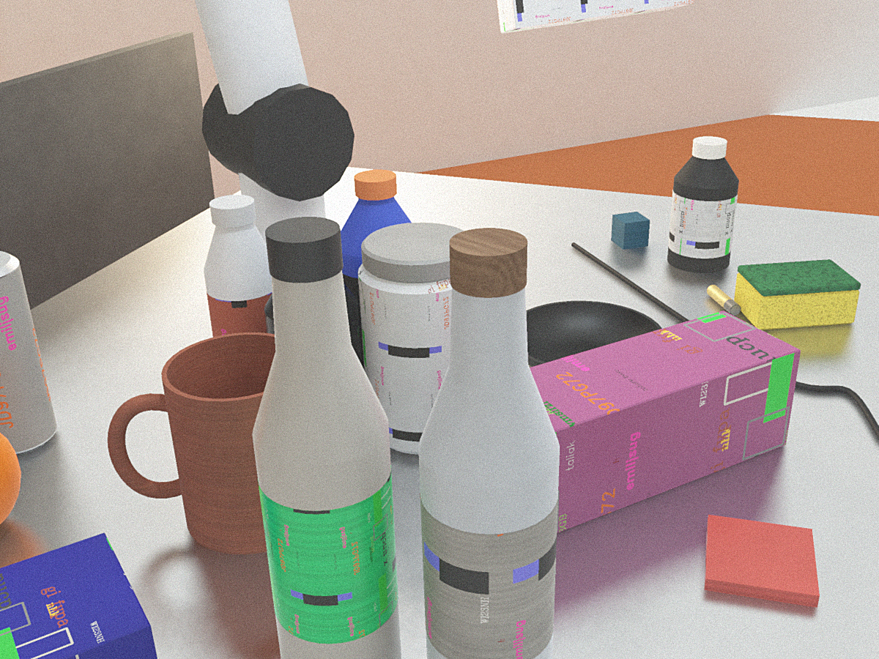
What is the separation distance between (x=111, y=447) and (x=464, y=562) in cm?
25.5

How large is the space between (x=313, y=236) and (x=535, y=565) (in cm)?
16.6

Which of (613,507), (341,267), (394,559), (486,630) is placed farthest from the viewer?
(613,507)

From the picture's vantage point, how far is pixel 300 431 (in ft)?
1.32

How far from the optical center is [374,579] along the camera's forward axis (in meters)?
0.44

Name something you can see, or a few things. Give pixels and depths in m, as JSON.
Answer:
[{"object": "mug", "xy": [208, 438], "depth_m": 0.535}, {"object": "sponge", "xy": [796, 294], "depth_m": 0.801}]

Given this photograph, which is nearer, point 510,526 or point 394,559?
point 510,526

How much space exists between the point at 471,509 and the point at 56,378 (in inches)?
19.25

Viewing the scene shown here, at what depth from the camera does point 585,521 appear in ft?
1.92

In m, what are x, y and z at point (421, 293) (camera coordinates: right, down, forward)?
(-0.011, -0.022, 0.599)

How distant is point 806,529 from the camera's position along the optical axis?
1.852 ft

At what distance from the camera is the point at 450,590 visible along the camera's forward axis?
16.45 inches

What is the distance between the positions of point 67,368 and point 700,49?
4.27m

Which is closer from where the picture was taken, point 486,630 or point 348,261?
point 486,630

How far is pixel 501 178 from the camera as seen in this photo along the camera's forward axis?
405.0 cm

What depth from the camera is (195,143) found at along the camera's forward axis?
4.310 feet

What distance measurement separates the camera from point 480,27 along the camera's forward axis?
4.02m

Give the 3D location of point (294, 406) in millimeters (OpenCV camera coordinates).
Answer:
(-60, 32, 403)
